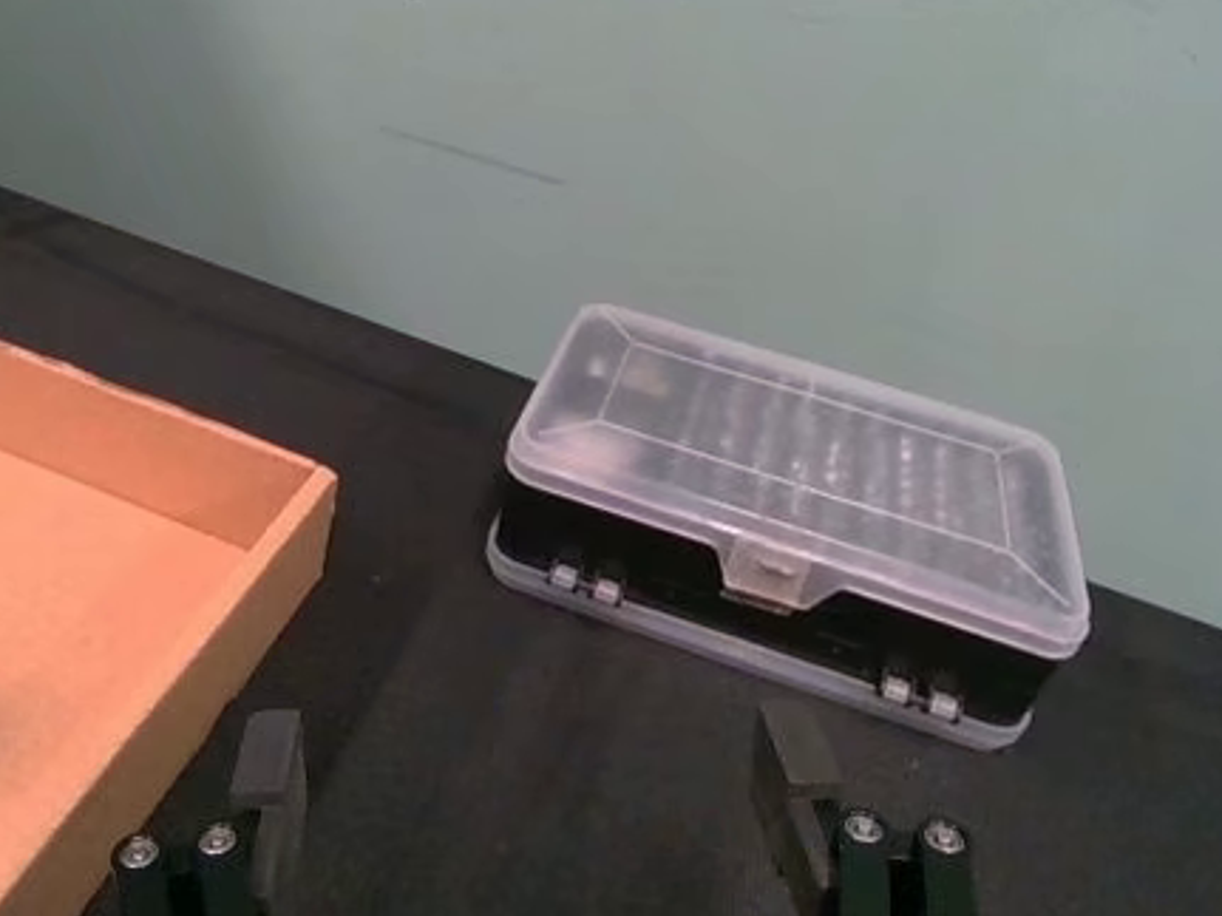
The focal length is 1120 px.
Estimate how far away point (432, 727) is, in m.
0.29
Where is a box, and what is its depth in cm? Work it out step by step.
Location: (854, 540)
Opposite edges: (517, 427), (1087, 617)
Size in the image = √((1087 - 517)² + (617 - 427)²) = 601 px
Physical size ≈ 15.4 cm
Depth = focal length · physical size / size in the image = 1120 · 15.4 / 601 = 28.7 cm
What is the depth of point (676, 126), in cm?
63.1
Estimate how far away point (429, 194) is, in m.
0.72
